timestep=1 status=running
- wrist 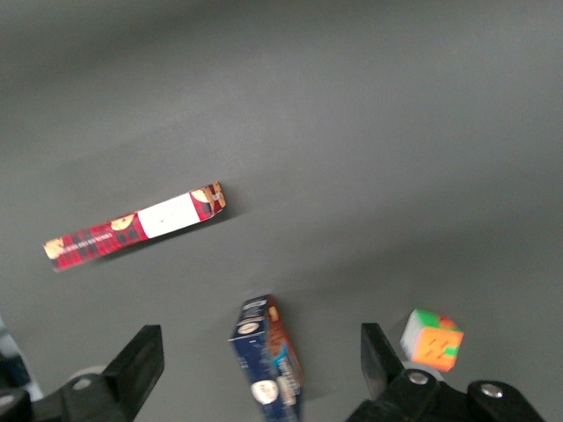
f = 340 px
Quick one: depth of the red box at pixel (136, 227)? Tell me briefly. Its depth is about 442 millimetres.
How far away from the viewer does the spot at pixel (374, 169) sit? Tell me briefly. I'd say 499 millimetres.
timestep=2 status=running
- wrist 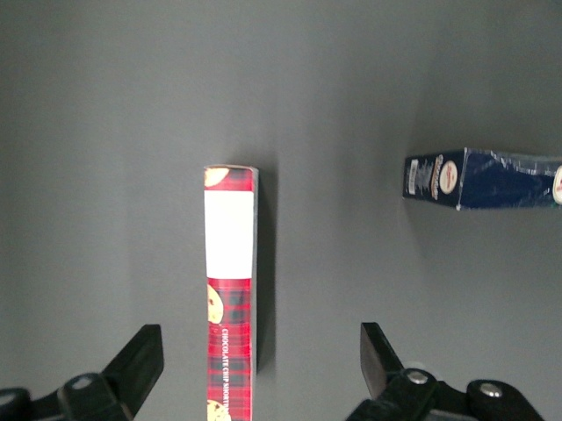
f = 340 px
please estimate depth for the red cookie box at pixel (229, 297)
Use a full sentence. The red cookie box at pixel (229, 297) sits about 289 millimetres away.
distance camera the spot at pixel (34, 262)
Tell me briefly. It's roughly 375 millimetres from the lens.
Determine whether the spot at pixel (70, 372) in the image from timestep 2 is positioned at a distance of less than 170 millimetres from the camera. nope
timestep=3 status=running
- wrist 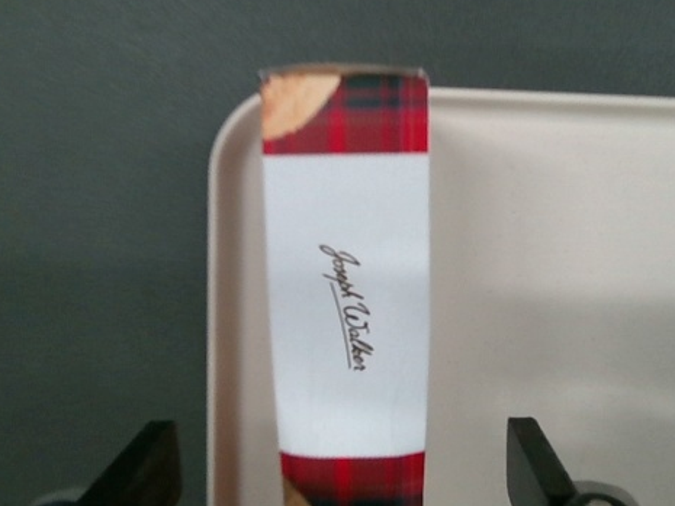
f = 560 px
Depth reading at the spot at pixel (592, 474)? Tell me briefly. The spot at pixel (592, 474) sits about 213 millimetres away.
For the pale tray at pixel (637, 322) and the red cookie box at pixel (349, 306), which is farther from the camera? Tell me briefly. The pale tray sits farther back.
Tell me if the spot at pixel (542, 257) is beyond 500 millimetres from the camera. nope
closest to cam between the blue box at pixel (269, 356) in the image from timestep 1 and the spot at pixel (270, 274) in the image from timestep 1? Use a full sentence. It looks like the blue box at pixel (269, 356) in the image from timestep 1 is nearer.
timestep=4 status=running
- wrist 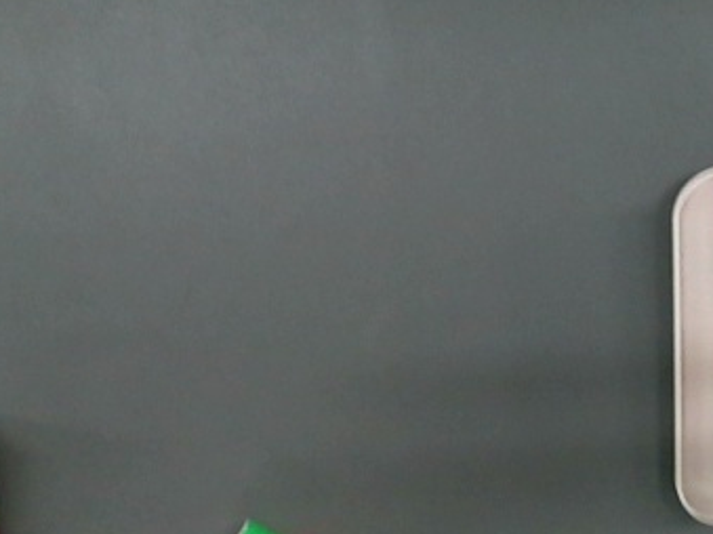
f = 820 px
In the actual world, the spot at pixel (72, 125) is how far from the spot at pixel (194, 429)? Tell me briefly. ~242 millimetres
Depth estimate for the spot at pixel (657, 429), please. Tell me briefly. The depth is 617 millimetres.
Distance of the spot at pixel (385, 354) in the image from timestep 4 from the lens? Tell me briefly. The depth is 608 millimetres.
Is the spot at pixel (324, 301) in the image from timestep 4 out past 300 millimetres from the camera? yep
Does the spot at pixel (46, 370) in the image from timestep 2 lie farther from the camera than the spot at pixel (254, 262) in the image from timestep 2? yep
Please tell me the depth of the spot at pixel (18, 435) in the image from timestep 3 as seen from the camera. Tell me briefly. Close to 237 millimetres.
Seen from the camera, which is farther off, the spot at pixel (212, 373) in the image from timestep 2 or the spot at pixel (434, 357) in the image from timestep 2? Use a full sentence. It would be the spot at pixel (434, 357) in the image from timestep 2.
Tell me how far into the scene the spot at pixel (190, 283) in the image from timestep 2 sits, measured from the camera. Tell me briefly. I'd estimate 378 millimetres.
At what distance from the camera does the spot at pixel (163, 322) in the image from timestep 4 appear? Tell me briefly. Somewhere near 605 millimetres.
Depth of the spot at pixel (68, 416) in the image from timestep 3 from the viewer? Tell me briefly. Around 234 millimetres.
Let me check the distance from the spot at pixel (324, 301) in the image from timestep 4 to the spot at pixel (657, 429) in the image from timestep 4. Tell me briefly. Roughly 270 millimetres.
